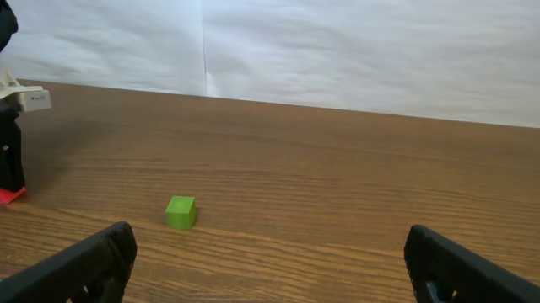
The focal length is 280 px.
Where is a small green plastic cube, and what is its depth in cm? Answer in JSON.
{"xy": [180, 211], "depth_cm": 30.6}
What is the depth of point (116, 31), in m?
0.594
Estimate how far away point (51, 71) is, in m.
0.666
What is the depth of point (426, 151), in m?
0.494
